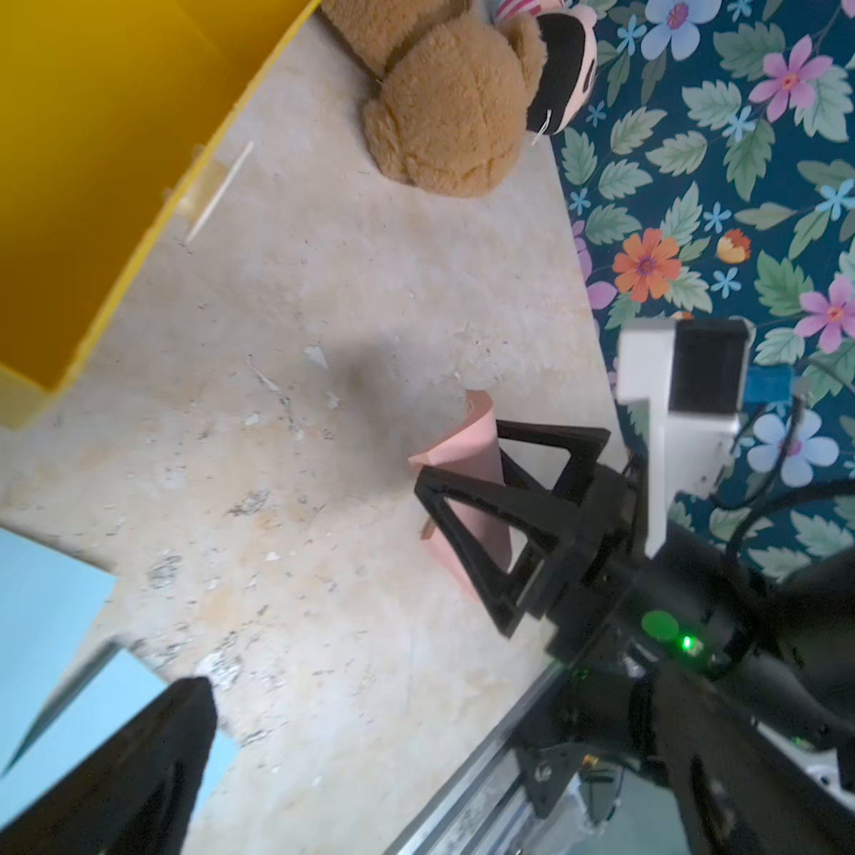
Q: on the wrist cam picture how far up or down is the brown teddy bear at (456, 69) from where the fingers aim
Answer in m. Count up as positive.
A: 0.149
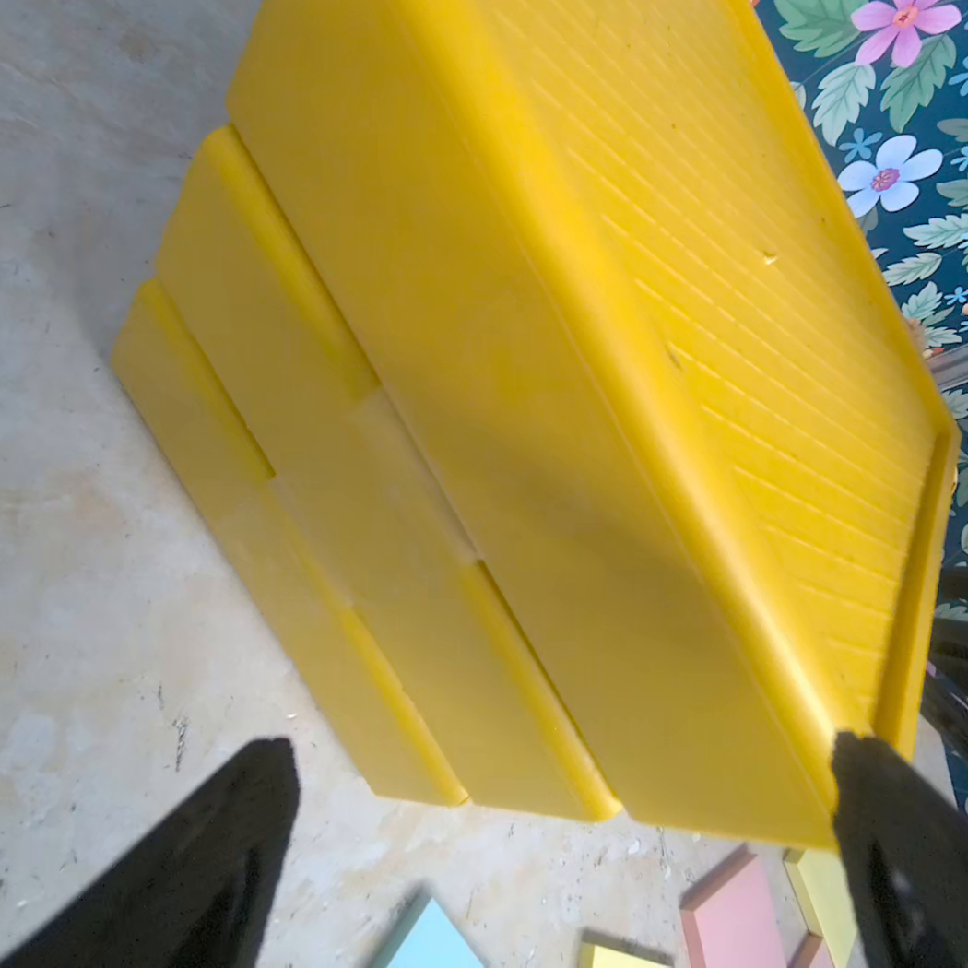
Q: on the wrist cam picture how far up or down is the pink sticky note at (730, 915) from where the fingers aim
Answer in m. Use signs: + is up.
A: -0.348
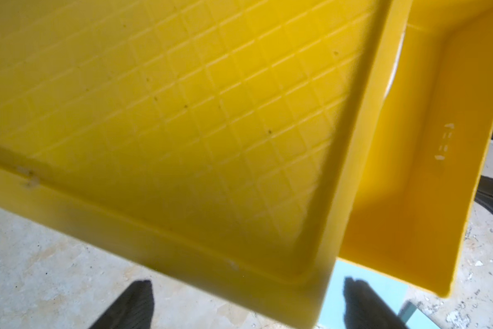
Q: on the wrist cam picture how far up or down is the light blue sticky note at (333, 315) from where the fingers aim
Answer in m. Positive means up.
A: -0.198
